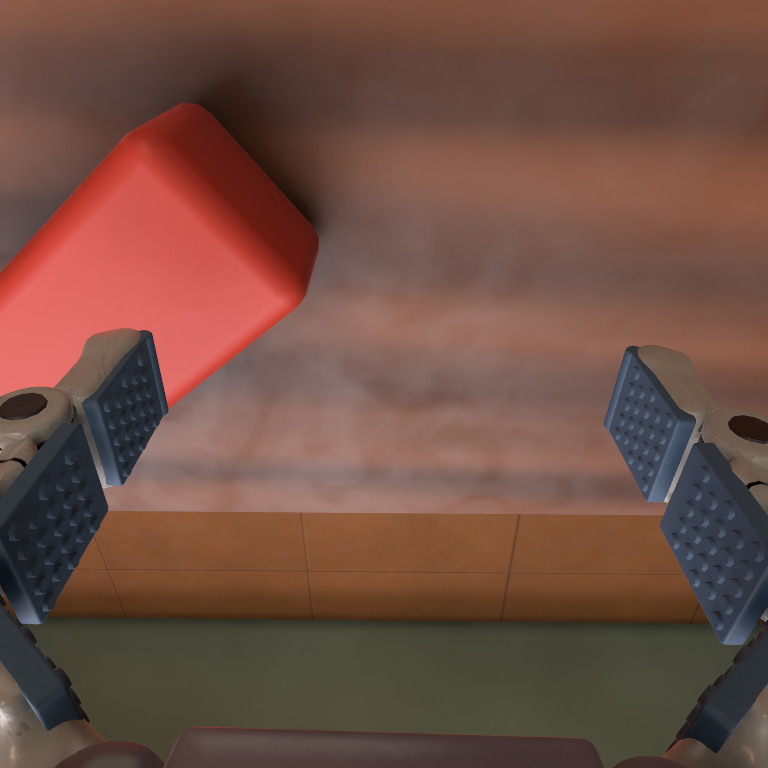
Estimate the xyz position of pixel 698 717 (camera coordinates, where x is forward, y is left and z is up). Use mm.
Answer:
(68, -36, -38)

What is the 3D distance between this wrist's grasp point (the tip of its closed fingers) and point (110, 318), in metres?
0.082

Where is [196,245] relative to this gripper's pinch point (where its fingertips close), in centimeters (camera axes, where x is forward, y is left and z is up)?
(1.2, 4.9, 3.4)

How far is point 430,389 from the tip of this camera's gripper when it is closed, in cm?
9.8

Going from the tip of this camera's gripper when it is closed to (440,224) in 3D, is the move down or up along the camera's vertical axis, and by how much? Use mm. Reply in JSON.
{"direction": "up", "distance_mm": 52}

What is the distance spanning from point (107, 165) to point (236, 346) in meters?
0.056

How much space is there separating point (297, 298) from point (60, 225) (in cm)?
6.2

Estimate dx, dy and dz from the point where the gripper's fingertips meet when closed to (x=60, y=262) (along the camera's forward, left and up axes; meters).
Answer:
(0.015, 0.086, 0.030)

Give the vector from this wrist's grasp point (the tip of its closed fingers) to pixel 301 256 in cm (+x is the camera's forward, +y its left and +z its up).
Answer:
(3.0, 2.5, 3.5)

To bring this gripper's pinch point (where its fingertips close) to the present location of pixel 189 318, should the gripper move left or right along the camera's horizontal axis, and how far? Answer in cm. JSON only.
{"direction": "left", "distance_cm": 5.5}

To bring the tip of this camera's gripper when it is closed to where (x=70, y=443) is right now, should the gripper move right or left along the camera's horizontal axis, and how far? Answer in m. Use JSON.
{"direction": "left", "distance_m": 0.055}

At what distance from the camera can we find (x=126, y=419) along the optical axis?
0.121m

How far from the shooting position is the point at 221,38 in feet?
0.555

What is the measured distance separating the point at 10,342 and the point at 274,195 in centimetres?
8.7

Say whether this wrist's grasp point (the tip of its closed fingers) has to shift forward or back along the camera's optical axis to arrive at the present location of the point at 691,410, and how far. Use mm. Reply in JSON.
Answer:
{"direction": "back", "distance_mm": 28}

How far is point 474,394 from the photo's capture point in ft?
0.779

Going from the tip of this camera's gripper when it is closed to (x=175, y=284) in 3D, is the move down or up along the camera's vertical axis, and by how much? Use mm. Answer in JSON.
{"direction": "up", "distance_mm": 25}

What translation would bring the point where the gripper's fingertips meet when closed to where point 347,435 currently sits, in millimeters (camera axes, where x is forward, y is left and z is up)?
(110, 16, -24)

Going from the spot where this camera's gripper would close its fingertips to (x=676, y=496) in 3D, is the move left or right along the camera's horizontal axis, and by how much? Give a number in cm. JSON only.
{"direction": "right", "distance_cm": 5.4}

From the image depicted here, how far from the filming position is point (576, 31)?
167mm
